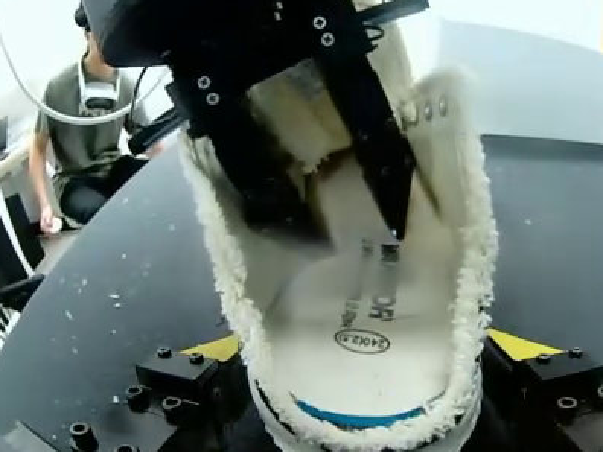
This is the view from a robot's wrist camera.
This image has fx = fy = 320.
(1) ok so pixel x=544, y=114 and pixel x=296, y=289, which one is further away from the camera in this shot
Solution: Probably pixel x=544, y=114.
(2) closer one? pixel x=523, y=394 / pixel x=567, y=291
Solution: I'd say pixel x=523, y=394.
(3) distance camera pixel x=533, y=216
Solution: It's roughly 7.2 inches from the lens.
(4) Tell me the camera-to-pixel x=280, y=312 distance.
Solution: Roughly 4.4 inches.
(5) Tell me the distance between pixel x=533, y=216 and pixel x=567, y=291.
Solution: It's about 3.1 inches.
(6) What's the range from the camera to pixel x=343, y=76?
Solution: The depth is 4.3 inches.
